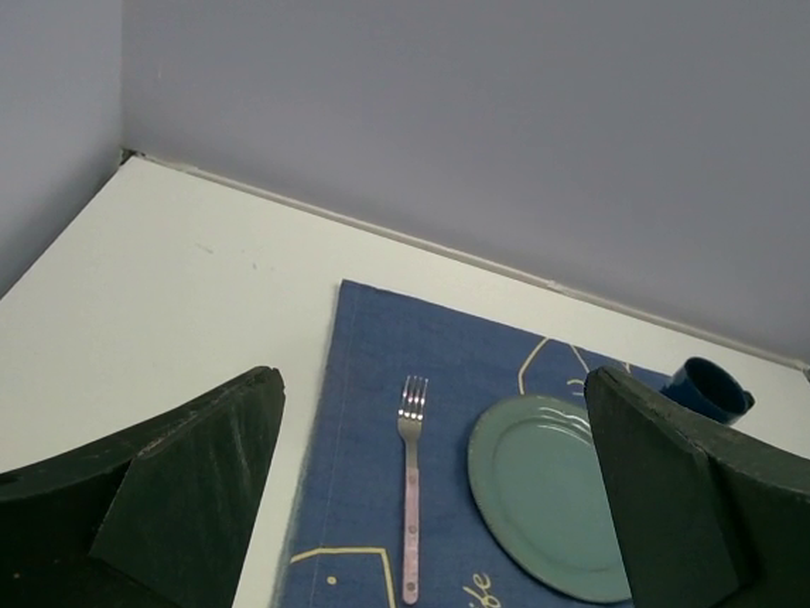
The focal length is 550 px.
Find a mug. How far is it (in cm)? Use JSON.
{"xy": [701, 386], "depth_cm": 68.3}
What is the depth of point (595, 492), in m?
0.561
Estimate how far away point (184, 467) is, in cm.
9.7
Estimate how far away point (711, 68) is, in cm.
65.2
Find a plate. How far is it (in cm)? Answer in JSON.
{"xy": [539, 492], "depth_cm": 53.4}
